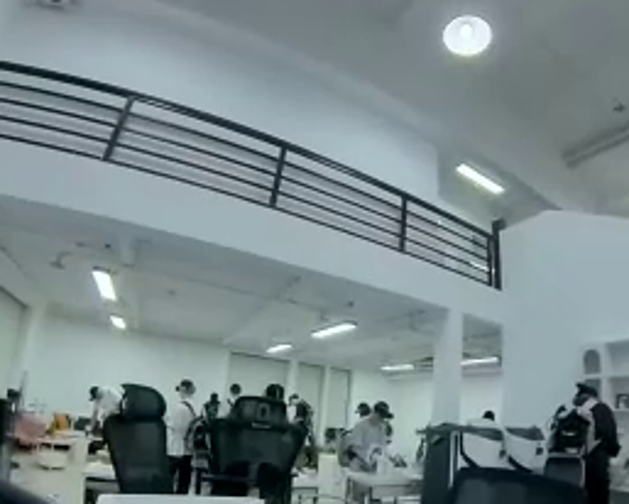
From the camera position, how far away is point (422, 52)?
5.00 metres

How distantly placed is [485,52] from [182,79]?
395.3cm

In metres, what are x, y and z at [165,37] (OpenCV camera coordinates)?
(-1.624, -2.381, 3.793)

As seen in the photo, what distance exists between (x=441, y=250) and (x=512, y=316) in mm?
1228

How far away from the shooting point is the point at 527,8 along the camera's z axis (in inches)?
154.74

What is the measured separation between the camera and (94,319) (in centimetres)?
573.6

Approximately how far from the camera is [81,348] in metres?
5.53

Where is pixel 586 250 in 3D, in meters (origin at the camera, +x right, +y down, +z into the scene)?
(2.886, -0.121, 3.394)

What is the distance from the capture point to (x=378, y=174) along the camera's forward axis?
4.33 m

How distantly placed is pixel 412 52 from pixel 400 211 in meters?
2.58

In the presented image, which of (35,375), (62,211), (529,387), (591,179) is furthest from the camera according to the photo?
(591,179)

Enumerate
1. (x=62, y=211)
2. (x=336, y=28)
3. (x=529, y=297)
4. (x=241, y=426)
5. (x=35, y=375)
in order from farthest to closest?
(x=35, y=375), (x=336, y=28), (x=529, y=297), (x=62, y=211), (x=241, y=426)

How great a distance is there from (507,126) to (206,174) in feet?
15.79

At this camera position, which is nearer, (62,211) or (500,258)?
(62,211)

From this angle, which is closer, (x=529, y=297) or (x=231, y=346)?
(x=529, y=297)

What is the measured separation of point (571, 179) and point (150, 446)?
767.1cm

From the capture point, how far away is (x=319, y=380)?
6.06 m

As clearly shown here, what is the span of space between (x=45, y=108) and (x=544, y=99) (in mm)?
6404

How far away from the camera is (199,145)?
348.9 centimetres

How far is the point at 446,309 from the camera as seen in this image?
386.3 cm

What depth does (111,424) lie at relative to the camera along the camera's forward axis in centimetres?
130.2

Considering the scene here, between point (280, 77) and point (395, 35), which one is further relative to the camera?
point (395, 35)

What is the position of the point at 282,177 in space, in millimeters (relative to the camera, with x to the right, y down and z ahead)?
(-315, -743, 3697)
